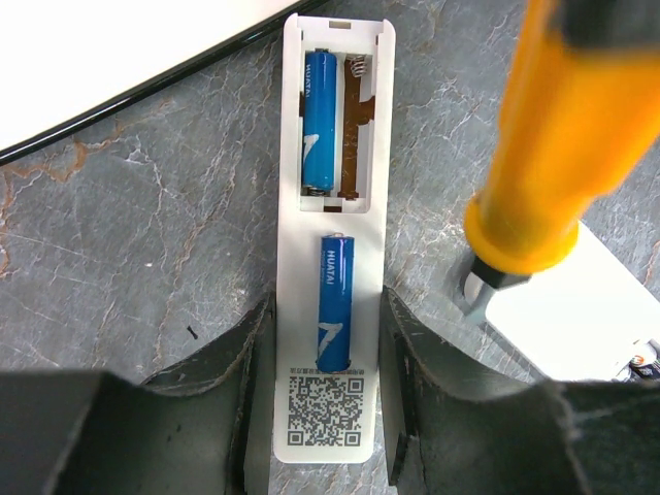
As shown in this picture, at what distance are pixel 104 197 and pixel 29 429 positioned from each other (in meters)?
0.132

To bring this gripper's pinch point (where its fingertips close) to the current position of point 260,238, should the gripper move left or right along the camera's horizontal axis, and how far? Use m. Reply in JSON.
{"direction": "left", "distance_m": 0.026}

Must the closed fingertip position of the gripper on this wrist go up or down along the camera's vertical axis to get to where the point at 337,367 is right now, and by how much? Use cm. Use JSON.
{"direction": "down", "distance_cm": 2.0}

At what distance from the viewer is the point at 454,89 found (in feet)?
0.489

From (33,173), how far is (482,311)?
0.551ft

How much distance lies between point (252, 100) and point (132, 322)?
9.3 centimetres

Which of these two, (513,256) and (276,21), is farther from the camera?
(276,21)

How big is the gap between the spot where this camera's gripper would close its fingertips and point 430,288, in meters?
0.040

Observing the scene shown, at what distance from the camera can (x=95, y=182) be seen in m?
0.144

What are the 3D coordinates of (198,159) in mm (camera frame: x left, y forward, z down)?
(50, 145, -32)

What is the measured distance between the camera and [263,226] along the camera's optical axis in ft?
0.490

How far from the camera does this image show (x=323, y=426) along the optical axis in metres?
0.139

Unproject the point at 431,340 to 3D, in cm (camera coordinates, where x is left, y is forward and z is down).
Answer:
(-2.3, 9.6, 2.2)

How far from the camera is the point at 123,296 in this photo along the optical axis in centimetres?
14.9

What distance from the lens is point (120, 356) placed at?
151 millimetres

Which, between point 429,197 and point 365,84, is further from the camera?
point 429,197

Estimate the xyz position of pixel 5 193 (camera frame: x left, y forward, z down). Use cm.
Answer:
(11.7, 14.2, -2.0)

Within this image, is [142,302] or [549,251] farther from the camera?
[142,302]

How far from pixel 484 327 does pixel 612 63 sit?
13.1 centimetres

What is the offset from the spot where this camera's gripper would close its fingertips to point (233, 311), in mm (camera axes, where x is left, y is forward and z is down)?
(36, 3, 4)

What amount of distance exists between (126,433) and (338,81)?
11.6cm

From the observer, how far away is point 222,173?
146mm

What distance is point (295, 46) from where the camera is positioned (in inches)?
4.90

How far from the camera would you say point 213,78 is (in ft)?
0.469

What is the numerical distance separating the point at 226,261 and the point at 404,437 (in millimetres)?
92

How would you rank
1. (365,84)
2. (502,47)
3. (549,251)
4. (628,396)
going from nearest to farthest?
(628,396) → (549,251) → (365,84) → (502,47)

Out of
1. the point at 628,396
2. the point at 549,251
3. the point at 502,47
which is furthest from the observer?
the point at 502,47
